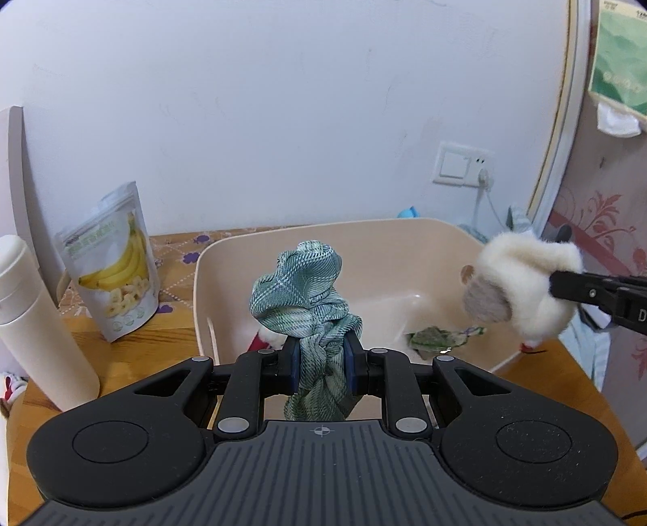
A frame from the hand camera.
estimated depth of pixel x=75, y=213 = 39.5 centimeters.
true distance pixel x=441, y=320 to pixel x=185, y=397 = 34.7 centimeters.
depth of pixel x=322, y=295 = 13.4 centimeters.
true distance pixel x=561, y=399 to pixel x=363, y=338 = 27.7 centimeters.
